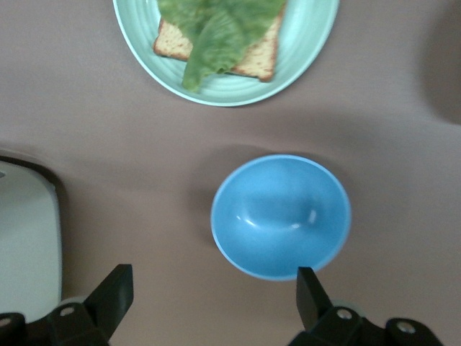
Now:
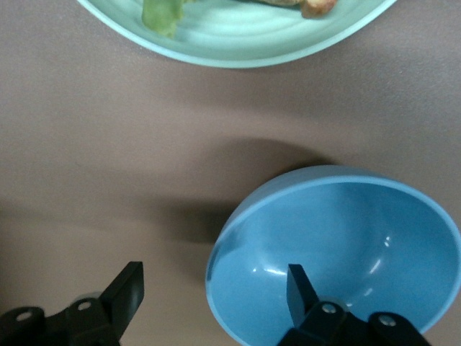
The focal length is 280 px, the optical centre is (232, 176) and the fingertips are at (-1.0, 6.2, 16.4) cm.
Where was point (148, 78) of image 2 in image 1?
[181, 112]
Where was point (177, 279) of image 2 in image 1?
[192, 239]
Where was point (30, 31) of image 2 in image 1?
[121, 90]
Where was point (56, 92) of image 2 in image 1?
[130, 121]
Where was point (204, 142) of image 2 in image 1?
[210, 147]
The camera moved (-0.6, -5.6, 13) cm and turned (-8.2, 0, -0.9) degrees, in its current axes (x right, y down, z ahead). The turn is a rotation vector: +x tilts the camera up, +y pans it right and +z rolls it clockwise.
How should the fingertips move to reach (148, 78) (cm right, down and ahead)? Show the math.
In image 1: (181, 112)
Lens distortion: small
Without the rotation = (181, 112) rotated by (8.2, 0, 0.9) degrees = (180, 67)
Shift in x = 180 - 148 = 32 px
Pixels from centre = 180 - 232 = -52 px
Depth = (focal length × move right - pixels from centre × move ahead) / shift = (280 × (-0.6) - (-52) × 13) / 32 = (-168 - (-676)) / 32 = 508 / 32 = 15.9 cm
Right of the camera = (x - centre x) × depth / focal length = (148 - 232) × 15.9 / 280 = -4.8 cm
Down from the camera = (y - centre y) × depth / focal length = (78 - 176) × 15.9 / 280 = -5.6 cm
Offset = (right, down, depth) - fingertips = (-4.8, -5.6, 15.9) - (-1.0, 6.2, 16.4) = (-3.8, -11.8, -0.5) cm
Between the fingers? no
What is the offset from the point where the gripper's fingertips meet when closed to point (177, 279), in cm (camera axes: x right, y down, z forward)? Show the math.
In image 1: (192, 239)
Lens distortion: small
Without the rotation = (192, 239) rotated by (8.2, 0, 0.9) degrees = (192, 197)
Shift in y = 197 - 279 = -82 px
Pixels from centre = 197 - 176 = 21 px
Depth = (focal length × move down - pixels from centre × move ahead) / shift = (280 × (-5.6) - 21 × 13) / (-82) = (-1568 - 273) / (-82) = -1841 / (-82) = 22.5 cm
Right of the camera = (x - centre x) × depth / focal length = (177 - 232) × 22.5 / 280 = -4.4 cm
Down from the camera = (y - centre y) × depth / focal length = (279 - 176) × 22.5 / 280 = 8.3 cm
Offset = (right, down, depth) - fingertips = (-4.4, 8.3, 22.5) - (-1.0, 6.2, 16.4) = (-3.4, 2.1, 6.1) cm
Between the fingers? no
